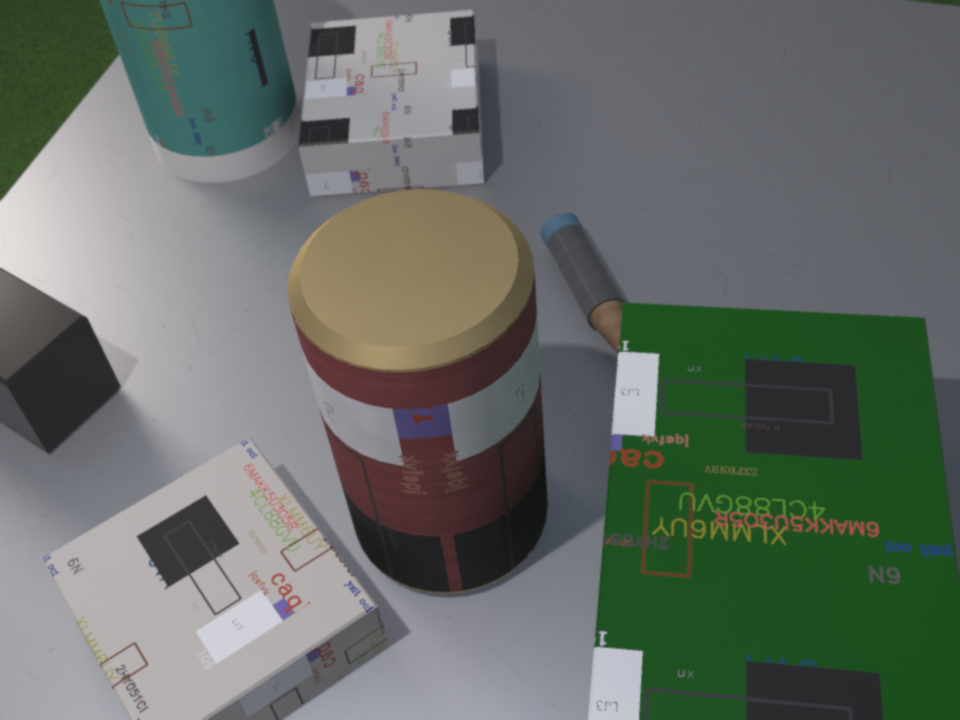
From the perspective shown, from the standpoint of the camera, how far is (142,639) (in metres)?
0.36

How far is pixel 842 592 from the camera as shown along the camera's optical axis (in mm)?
318

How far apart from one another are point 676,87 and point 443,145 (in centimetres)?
12.2

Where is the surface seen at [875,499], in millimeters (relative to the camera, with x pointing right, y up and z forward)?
(111, -39, 336)

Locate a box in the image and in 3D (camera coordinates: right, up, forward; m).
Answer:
(217,597), at (-0.080, -0.072, 0.363)

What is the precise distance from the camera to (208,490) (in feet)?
1.27

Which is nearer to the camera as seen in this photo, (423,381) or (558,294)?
(423,381)

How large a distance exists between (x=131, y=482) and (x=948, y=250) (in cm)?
32.4

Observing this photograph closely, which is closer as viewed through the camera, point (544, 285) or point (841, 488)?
point (841, 488)

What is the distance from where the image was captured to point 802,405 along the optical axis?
0.36 m

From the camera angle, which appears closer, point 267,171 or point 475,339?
point 475,339

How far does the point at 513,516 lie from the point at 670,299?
137 mm

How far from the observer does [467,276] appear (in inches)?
12.22

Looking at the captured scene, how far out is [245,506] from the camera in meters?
0.38

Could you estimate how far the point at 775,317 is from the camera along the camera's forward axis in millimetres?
381

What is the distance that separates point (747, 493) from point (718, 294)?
140 millimetres

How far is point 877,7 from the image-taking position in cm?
57.5

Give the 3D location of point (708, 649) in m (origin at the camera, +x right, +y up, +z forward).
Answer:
(0.059, -0.075, 0.311)
